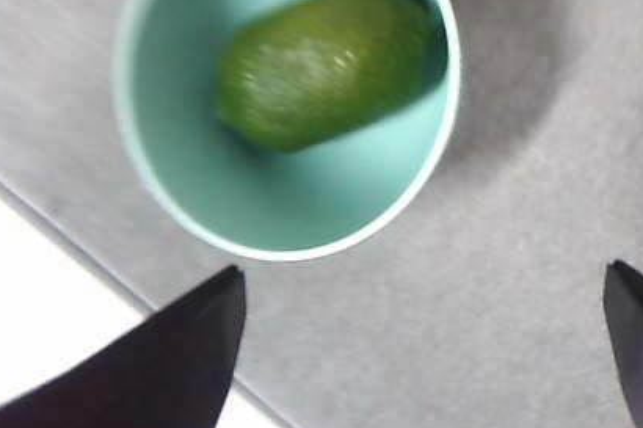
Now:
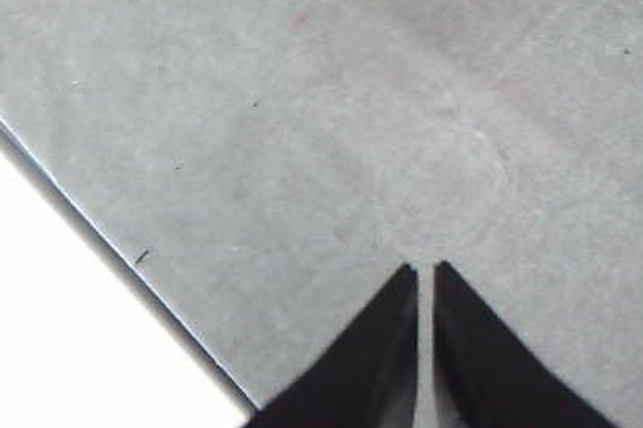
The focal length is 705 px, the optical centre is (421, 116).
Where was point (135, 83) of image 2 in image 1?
[3, 17]
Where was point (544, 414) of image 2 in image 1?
on the gripper
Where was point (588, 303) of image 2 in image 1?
[528, 200]
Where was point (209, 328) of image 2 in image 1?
[137, 274]
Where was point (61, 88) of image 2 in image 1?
out of view
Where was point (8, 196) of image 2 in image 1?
out of view
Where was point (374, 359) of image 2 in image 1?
on the gripper
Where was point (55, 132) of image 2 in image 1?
out of view
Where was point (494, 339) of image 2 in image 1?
on the gripper
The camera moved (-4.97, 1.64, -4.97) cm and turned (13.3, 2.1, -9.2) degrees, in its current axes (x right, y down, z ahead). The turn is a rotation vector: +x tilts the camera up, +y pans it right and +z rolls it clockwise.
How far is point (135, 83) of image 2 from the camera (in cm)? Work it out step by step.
In image 1: (3, 17)
Lens distortion: small
With the camera's turn undone = (3, 17) rotated by (-13.3, -2.1, 9.2) degrees = (-17, 112)
Disparity in x = -17 - 135 = -152 px
Pixels from centre = -17 - 421 = -438 px
Depth = (focal length * move right - pixels from centre * move ahead) / disparity = (705 * (-4.97) - (-438) * (-4.97)) / (-152) = (-3503.85 - 2176.86) / (-152) = -5680.71 / (-152) = 37.4 cm
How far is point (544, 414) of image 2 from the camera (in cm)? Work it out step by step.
In image 1: it moves with the camera, so can't triangulate
Depth by eye ~ 7.6 cm
